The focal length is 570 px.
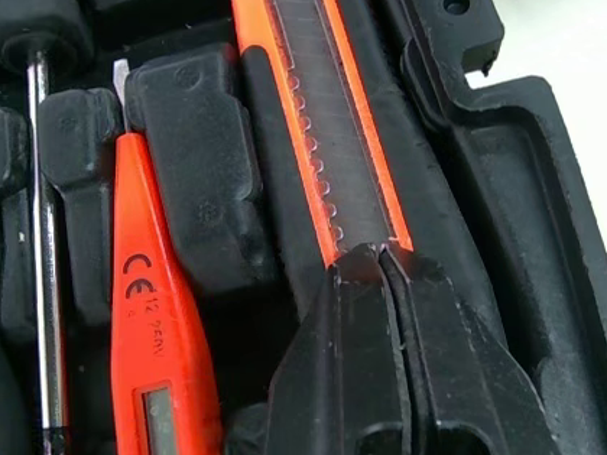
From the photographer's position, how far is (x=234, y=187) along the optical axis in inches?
4.26

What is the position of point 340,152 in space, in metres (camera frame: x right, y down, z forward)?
(0.007, -0.014, 0.109)

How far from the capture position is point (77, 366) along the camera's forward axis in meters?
0.112

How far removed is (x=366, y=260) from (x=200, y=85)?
5.1 centimetres

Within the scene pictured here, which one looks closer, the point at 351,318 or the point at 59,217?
the point at 351,318

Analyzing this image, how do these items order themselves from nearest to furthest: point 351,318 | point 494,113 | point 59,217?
point 351,318 → point 494,113 → point 59,217

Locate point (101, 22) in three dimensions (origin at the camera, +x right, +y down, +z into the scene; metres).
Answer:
(-0.047, -0.048, 0.135)

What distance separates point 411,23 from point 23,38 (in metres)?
0.083

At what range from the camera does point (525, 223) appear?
0.096 m

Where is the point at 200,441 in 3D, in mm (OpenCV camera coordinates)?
(-18, 36, 97)

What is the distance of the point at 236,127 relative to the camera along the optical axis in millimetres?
111

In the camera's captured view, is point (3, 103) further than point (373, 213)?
Yes

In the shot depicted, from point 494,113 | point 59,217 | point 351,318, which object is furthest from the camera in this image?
point 59,217

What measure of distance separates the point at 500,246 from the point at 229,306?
5.2cm

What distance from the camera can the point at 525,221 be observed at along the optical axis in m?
0.096

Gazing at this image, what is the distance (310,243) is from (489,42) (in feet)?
0.160

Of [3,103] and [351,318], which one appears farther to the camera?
[3,103]

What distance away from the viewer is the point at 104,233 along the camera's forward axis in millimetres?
114

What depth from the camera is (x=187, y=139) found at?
0.368ft

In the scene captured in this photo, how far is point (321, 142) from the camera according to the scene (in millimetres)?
110

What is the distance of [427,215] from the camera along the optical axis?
0.101 meters
